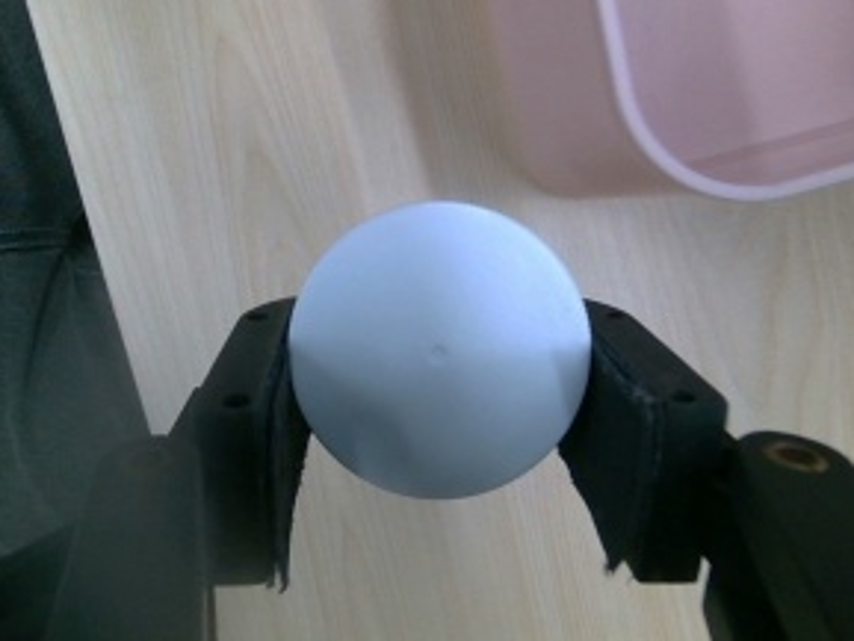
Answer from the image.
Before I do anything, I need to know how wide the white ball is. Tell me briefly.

4.0 cm wide.

